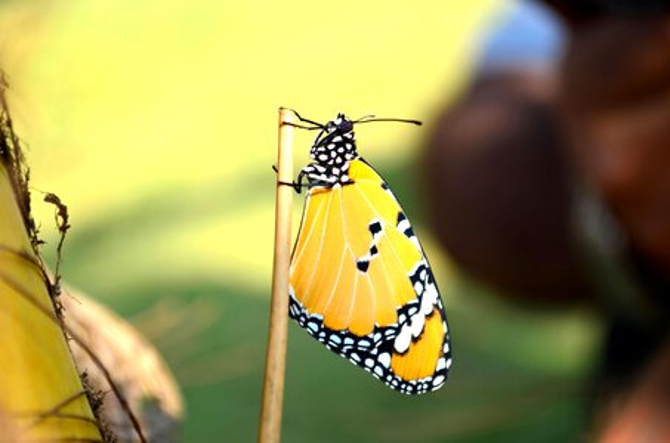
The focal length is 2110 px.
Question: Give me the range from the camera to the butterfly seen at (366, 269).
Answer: About 32.7 cm

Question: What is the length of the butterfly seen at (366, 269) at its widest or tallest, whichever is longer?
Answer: About 4.7 cm

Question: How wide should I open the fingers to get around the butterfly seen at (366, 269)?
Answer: About 2.2 cm

